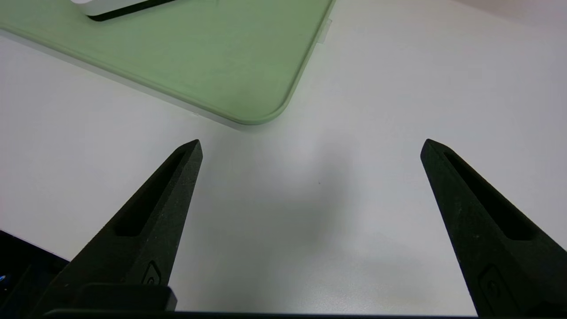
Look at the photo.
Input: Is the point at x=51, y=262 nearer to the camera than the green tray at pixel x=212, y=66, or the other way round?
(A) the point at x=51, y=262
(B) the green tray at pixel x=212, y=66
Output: A
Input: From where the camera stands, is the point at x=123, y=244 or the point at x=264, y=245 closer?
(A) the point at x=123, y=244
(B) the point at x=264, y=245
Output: A
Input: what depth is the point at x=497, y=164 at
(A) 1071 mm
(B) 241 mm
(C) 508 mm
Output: B
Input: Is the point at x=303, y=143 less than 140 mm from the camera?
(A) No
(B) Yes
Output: A
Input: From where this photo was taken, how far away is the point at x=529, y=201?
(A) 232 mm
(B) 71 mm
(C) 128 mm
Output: A
